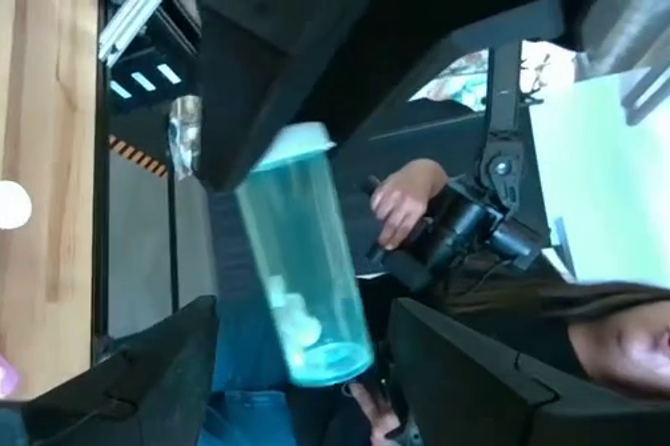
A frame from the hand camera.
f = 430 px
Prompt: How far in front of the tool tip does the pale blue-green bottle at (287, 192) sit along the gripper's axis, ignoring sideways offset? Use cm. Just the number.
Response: 3.3

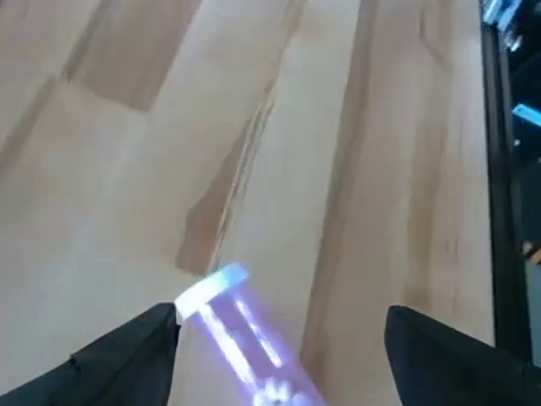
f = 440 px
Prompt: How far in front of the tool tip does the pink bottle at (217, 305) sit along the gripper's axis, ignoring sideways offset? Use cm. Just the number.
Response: 3.4

